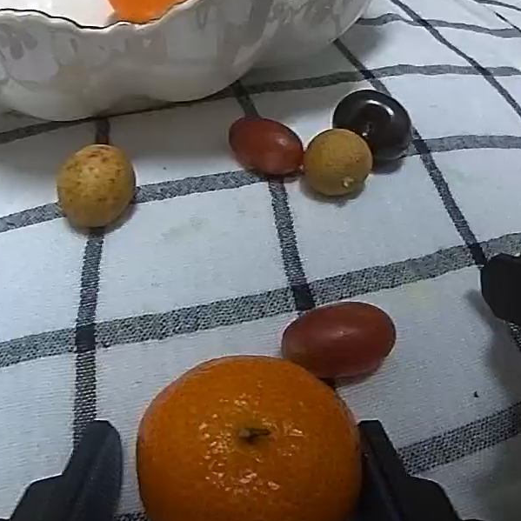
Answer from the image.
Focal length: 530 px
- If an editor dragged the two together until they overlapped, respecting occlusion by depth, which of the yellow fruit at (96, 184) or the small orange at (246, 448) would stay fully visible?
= the small orange
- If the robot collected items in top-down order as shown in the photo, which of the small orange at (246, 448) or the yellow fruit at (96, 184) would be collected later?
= the small orange
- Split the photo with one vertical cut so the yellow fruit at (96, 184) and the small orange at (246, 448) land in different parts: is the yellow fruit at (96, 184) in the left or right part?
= left
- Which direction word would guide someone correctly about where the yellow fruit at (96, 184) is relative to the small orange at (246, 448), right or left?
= left
